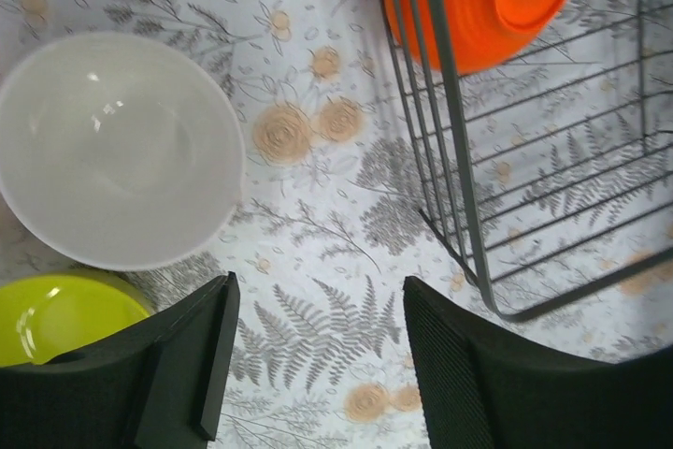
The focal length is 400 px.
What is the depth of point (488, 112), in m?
0.281
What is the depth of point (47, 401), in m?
0.050
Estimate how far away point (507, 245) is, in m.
0.341
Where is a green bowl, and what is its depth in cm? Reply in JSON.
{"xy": [29, 317], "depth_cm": 25.2}
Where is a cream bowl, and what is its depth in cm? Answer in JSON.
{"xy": [113, 150], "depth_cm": 24.9}
